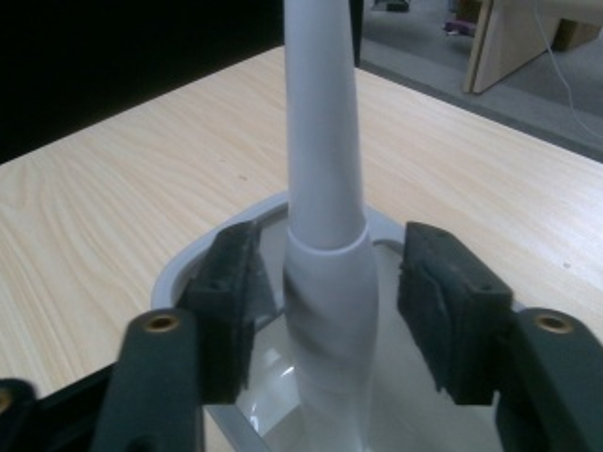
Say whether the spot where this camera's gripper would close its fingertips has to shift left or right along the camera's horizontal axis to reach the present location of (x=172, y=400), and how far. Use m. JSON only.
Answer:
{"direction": "left", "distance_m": 0.023}

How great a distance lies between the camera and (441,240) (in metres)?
0.092

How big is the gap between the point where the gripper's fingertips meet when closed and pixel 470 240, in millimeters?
188

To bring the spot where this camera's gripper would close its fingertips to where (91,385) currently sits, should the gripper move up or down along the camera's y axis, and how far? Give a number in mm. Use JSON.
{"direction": "down", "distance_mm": 17}

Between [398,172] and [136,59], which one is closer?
[398,172]

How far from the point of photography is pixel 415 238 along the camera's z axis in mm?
95

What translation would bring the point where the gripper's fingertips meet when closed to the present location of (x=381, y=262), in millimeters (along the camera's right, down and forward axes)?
(18, 3, 14)

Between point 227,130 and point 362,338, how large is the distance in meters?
0.321

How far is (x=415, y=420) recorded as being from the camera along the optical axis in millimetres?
191

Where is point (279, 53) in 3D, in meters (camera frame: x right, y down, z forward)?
(-0.026, -0.208, 0.492)

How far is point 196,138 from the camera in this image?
375 millimetres

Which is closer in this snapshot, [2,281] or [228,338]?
[228,338]

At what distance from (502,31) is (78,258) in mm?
1817

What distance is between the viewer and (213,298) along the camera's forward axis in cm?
7.2

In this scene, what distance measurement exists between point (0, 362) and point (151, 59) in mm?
373

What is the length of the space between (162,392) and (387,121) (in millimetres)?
348

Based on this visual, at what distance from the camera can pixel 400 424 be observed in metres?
0.193

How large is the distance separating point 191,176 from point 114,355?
6.21 inches

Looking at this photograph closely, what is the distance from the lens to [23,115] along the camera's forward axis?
42.6 centimetres

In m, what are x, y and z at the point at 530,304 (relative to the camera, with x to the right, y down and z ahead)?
(0.131, 0.045, 0.236)

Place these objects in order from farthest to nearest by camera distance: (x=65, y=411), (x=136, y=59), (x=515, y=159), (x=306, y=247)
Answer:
1. (x=136, y=59)
2. (x=515, y=159)
3. (x=306, y=247)
4. (x=65, y=411)

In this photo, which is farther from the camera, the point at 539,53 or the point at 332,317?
the point at 539,53

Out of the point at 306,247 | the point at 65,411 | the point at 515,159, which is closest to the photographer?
the point at 65,411

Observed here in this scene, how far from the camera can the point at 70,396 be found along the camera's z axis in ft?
0.204

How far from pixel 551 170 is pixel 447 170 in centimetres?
7.8

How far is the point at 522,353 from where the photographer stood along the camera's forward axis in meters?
0.065

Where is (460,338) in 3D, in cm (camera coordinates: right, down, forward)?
(2.9, 2.0, 7.4)
